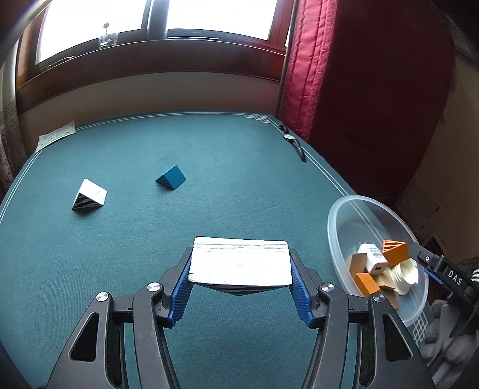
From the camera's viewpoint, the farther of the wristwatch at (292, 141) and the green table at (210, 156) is the wristwatch.
